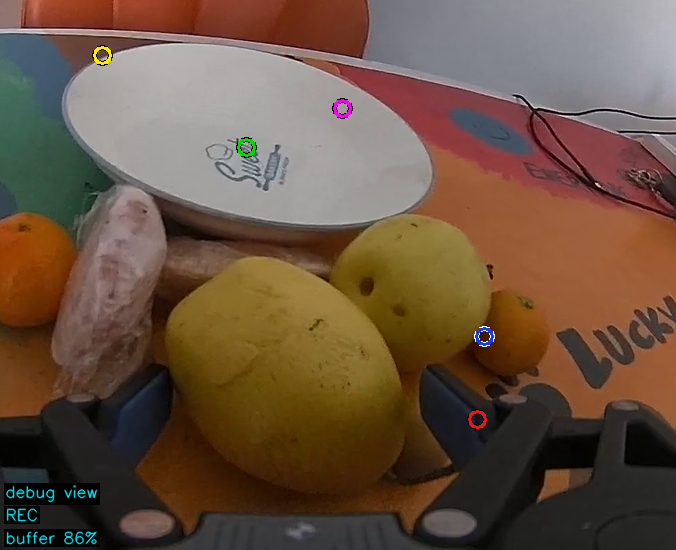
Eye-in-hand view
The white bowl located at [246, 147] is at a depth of 0.297 m.
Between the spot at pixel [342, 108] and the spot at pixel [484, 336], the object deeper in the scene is the spot at pixel [342, 108].
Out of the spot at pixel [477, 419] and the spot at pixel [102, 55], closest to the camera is the spot at pixel [477, 419].
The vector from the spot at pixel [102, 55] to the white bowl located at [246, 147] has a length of 0.182 m.
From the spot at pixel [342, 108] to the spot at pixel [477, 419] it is 0.264 m.
